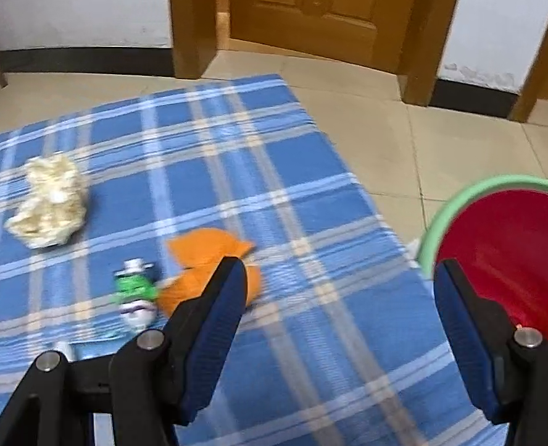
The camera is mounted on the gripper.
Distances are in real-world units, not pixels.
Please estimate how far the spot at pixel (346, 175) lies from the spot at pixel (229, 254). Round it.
Roughly 12 centimetres.
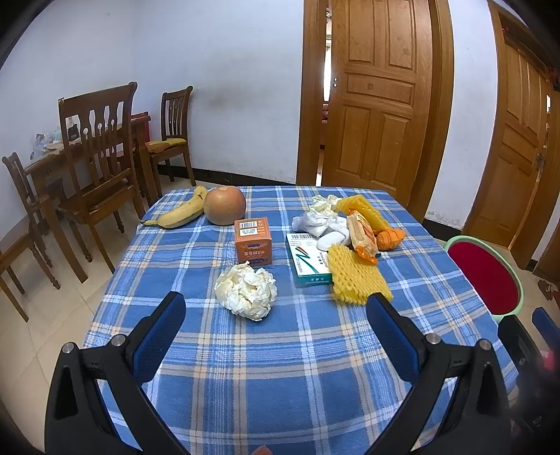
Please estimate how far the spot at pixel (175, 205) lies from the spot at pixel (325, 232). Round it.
Roughly 31 centimetres.
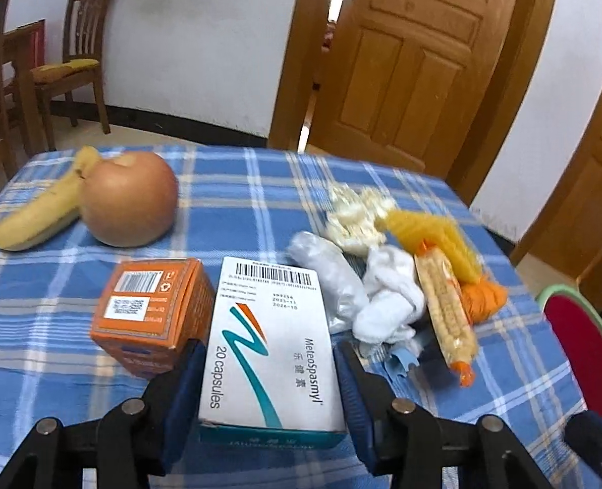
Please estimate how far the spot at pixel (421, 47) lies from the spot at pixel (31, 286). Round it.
Roughly 160 centimetres.
